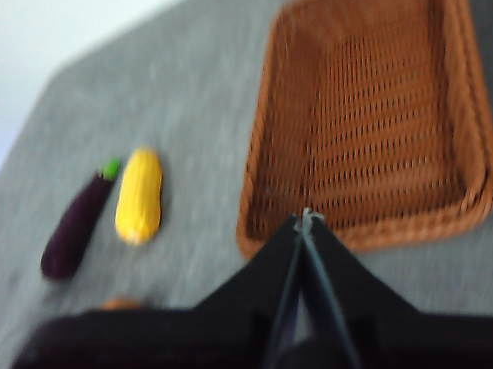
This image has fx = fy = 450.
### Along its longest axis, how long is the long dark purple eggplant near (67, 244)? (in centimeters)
14.5 cm

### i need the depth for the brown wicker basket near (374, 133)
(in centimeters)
37.5 cm

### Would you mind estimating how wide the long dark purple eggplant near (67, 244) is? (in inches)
1.5 in

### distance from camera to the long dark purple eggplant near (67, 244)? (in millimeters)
543 mm

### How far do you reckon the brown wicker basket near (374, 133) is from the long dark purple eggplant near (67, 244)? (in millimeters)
405 mm

